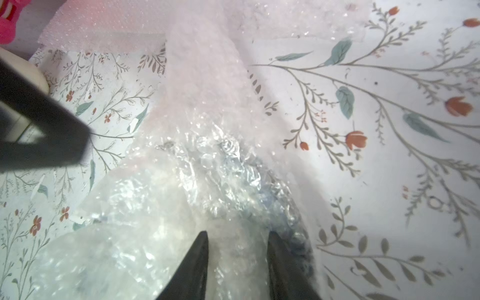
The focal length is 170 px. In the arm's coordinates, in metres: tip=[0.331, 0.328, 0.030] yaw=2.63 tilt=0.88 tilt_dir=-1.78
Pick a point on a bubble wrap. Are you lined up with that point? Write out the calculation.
Bubble wrap: at (117, 26)
Where the gripper would land if lowered straight down: (248, 238)
Gap right in the image ≈ -0.192 m
Gap up in the image ≈ 0.254 m
Image right, in the arm's axes = (cos(yaw), sin(yaw)) = (cos(2.63), sin(2.63)) = (-0.872, 0.490)
Image up, in the arm's axes = (-sin(yaw), cos(yaw)) = (-0.490, -0.872)
Move = gap right × image right + gap up × image up = -0.192 × (-0.872, 0.490) + 0.254 × (-0.490, -0.872) = (0.043, -0.316) m
Goal = tip + move = (0.331, 0.328) + (0.043, -0.316) = (0.374, 0.012) m
Length of the move = √(0.043² + (-0.316)²) = 0.319 m
Lined up (within 0.02 m)? 0.319 ≥ 0.02, so no
